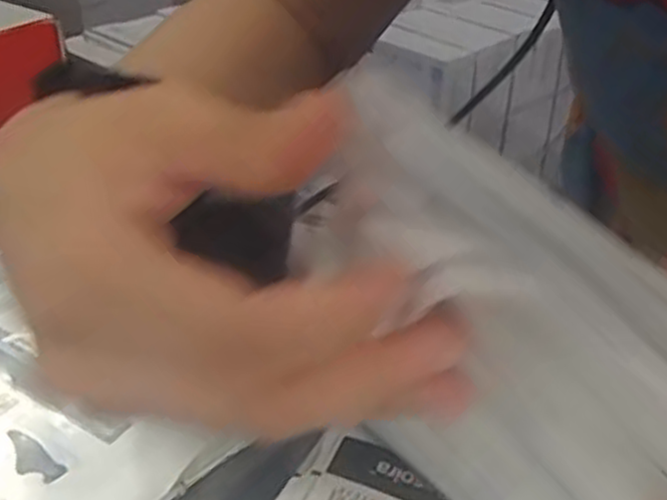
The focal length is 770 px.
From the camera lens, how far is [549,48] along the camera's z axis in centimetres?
117.0

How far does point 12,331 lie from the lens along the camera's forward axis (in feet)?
1.067

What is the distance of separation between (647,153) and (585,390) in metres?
0.092

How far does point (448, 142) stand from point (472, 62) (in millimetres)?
944

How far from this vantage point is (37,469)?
27.0 centimetres

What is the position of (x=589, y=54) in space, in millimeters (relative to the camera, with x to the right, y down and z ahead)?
(73, -56, 213)

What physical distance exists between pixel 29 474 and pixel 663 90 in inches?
9.09

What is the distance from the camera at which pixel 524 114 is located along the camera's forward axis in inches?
47.29

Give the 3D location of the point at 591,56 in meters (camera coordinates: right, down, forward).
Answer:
(0.074, -0.055, 0.212)

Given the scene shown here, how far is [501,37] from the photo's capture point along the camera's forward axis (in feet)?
3.494

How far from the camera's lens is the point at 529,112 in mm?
1202

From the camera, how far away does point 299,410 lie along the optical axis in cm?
17.3

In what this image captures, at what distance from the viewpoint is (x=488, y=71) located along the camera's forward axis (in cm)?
110.1

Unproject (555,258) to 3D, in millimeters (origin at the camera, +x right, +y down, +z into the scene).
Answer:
(47, 2, 159)

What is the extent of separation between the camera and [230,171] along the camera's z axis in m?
0.175
